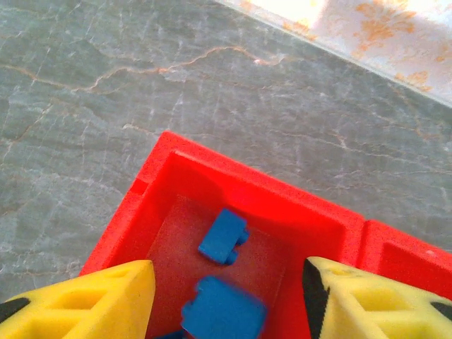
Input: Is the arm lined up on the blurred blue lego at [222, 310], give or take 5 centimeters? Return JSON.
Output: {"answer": false}
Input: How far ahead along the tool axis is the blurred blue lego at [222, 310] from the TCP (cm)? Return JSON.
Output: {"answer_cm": 3.2}
